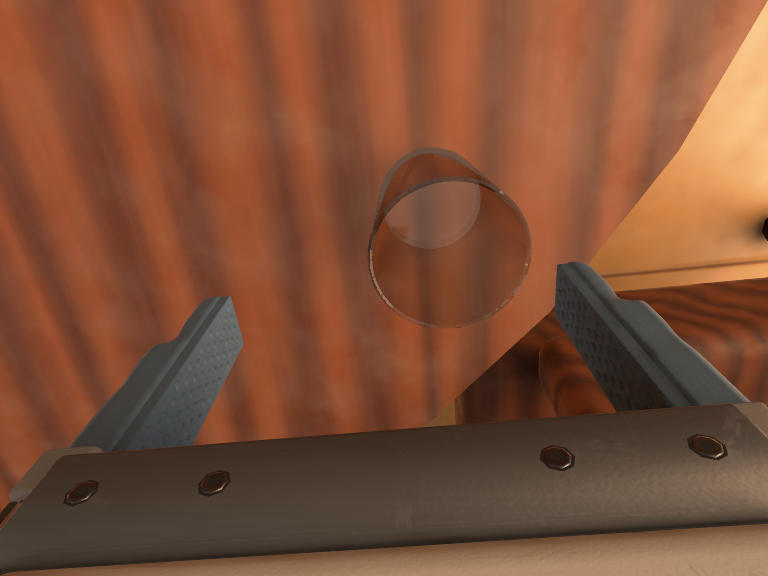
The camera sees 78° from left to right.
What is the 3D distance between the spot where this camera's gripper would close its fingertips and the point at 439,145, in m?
0.153

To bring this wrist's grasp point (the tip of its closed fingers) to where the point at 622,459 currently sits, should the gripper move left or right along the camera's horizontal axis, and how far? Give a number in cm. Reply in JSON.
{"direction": "right", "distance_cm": 3.0}

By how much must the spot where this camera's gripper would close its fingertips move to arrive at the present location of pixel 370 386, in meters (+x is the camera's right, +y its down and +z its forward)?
(-0.014, 0.070, 0.197)

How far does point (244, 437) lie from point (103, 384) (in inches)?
4.51

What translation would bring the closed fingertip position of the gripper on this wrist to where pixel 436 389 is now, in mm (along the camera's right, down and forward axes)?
(37, 72, 198)

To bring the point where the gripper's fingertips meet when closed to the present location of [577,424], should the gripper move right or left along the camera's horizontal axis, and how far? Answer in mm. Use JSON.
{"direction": "right", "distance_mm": 27}

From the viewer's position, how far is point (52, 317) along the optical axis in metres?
0.336

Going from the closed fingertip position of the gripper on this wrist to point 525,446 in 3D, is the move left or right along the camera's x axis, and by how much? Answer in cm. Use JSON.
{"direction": "right", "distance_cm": 1.8}

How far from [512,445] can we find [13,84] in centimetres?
33.6

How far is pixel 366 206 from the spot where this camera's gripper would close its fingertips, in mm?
148

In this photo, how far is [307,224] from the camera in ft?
1.000

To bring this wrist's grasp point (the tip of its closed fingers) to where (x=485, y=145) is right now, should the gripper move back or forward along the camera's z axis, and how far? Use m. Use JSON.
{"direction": "forward", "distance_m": 0.119}

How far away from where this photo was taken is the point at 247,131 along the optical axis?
0.919 ft

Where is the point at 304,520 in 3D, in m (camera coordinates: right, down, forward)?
(-0.011, 0.031, 0.063)

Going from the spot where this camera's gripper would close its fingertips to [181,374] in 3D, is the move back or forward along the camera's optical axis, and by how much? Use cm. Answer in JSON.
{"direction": "back", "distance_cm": 4.0}

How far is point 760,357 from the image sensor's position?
1.532 feet

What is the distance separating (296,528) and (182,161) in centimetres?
27.5

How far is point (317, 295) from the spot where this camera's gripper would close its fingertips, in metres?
0.171

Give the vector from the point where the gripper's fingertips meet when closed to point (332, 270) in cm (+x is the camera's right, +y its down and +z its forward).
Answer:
(-3.8, -1.8, 15.5)

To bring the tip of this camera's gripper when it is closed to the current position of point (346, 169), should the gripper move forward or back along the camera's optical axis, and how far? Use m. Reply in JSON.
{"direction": "forward", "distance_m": 0.126}
